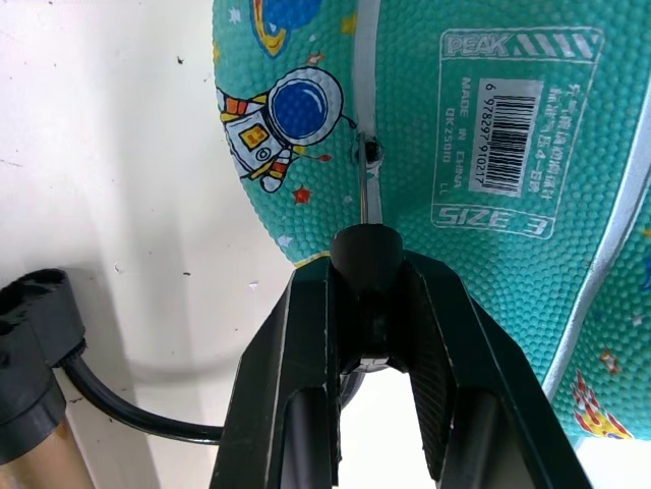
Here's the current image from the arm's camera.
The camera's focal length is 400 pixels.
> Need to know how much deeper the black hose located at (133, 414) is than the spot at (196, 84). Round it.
4cm
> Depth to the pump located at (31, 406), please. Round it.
13cm
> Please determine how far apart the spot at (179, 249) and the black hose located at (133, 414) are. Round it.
7cm
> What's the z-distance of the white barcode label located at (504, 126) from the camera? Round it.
9cm
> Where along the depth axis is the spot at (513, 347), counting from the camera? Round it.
7cm
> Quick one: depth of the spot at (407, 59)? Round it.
9cm
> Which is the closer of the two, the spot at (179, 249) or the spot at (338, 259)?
the spot at (338, 259)
